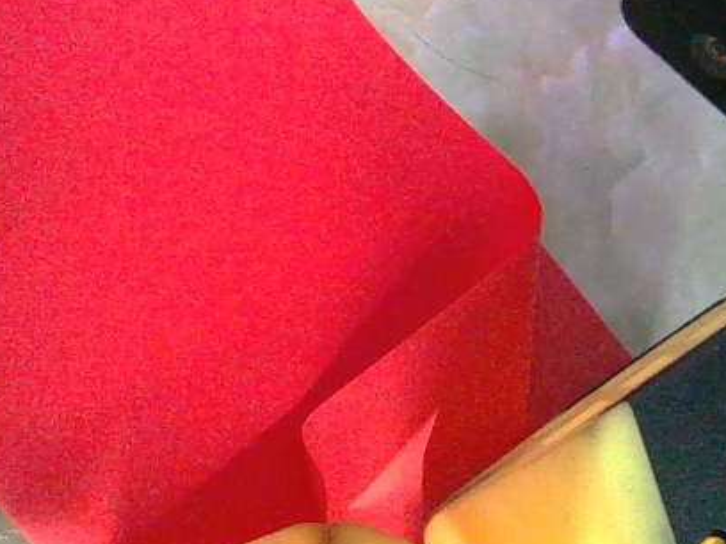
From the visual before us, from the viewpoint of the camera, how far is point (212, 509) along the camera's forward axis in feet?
0.295

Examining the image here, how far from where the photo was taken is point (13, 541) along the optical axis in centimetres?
7.9

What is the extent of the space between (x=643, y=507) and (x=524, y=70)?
4.04 inches

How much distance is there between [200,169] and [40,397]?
41mm

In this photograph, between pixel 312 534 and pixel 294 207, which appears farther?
pixel 294 207

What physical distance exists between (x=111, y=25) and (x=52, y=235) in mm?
36

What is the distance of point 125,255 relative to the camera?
0.314ft

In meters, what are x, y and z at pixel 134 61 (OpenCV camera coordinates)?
(-0.035, -0.032, 0.106)

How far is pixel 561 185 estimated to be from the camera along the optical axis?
0.147 m

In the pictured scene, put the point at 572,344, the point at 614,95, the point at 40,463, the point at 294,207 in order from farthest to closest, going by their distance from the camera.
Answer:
the point at 614,95, the point at 572,344, the point at 294,207, the point at 40,463

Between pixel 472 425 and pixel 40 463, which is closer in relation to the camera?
pixel 40 463

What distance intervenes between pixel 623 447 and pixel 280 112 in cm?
7.4

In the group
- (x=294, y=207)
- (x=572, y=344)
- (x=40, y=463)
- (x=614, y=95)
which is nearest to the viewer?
(x=40, y=463)

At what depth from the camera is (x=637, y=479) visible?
77mm

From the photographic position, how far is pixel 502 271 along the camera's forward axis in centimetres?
12.6

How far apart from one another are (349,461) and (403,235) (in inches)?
1.57

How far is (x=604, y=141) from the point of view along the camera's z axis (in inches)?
6.27

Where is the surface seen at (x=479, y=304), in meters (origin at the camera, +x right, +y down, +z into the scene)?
(0.020, 0.006, 0.122)

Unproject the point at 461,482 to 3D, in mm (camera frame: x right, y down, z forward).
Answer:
(15, 33, 109)

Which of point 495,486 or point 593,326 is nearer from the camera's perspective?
point 495,486

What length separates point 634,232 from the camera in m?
0.155

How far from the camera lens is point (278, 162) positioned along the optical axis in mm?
114

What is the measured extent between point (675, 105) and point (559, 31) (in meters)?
0.038
